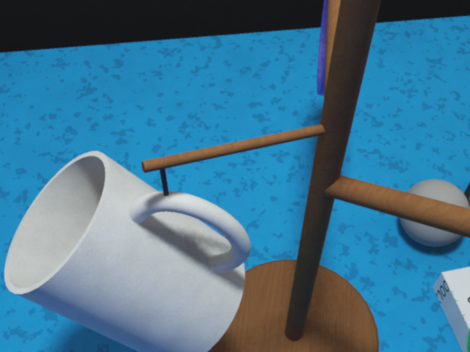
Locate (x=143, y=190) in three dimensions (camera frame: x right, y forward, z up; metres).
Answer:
(-0.047, 0.297, -0.007)

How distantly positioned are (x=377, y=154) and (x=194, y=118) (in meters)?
0.21

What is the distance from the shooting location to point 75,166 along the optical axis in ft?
1.05

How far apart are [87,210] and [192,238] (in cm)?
7.4

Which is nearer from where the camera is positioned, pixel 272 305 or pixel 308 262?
pixel 308 262

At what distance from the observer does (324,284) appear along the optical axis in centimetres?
51.0

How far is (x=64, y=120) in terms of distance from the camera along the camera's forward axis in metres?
0.65

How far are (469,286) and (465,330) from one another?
1.50 inches

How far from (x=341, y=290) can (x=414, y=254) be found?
0.09 metres

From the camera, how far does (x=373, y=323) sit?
0.49m

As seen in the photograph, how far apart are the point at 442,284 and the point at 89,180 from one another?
0.33 m

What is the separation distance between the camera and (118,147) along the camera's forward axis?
2.055 ft

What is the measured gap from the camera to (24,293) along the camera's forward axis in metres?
0.27

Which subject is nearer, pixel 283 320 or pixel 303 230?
pixel 303 230

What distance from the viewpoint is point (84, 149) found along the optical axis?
2.047ft

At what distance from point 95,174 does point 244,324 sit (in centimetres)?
22.2

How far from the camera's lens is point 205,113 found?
0.66 meters

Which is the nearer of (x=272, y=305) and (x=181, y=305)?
(x=181, y=305)

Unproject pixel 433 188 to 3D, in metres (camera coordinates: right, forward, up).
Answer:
(0.177, 0.516, -0.011)

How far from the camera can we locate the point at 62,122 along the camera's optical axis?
0.65 m

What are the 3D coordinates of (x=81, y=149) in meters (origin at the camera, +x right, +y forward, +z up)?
(-0.165, 0.624, 0.028)

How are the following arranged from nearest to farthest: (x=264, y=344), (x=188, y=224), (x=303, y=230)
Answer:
(x=188, y=224), (x=303, y=230), (x=264, y=344)

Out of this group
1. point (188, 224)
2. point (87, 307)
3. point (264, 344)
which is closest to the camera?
point (87, 307)
